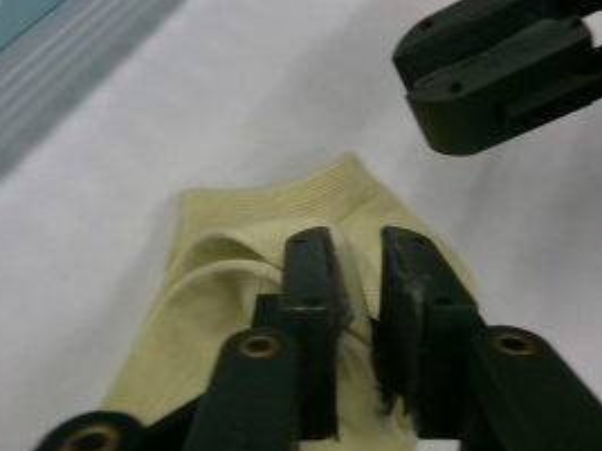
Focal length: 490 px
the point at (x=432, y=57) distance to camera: 0.121 metres
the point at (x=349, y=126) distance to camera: 0.190 metres
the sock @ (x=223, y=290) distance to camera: 0.126 metres
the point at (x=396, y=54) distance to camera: 0.123 metres
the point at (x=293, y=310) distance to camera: 0.076 metres
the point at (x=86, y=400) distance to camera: 0.130 metres
